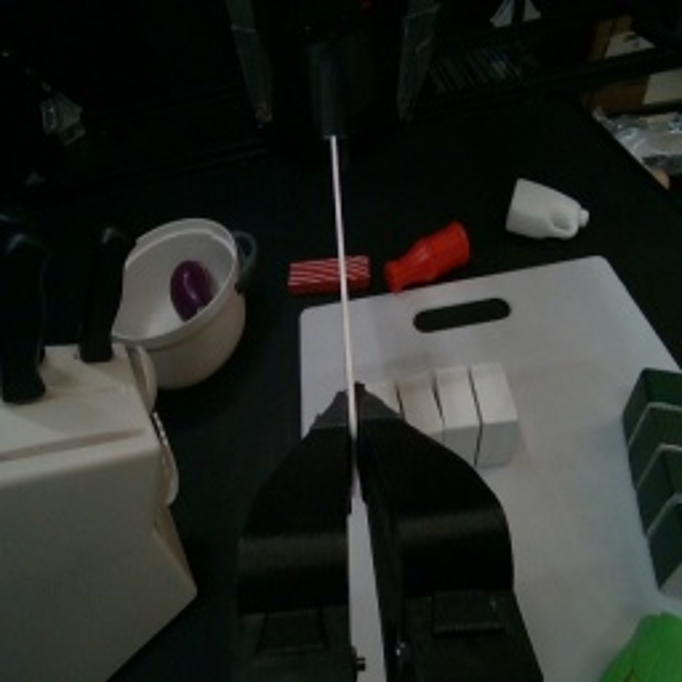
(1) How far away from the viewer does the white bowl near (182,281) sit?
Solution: about 384 mm
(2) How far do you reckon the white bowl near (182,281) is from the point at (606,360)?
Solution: about 373 mm
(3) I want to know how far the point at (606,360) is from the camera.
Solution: about 346 mm
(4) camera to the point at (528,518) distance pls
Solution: about 283 mm
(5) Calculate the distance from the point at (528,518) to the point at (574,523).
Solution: about 29 mm
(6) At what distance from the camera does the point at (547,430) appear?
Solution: about 318 mm
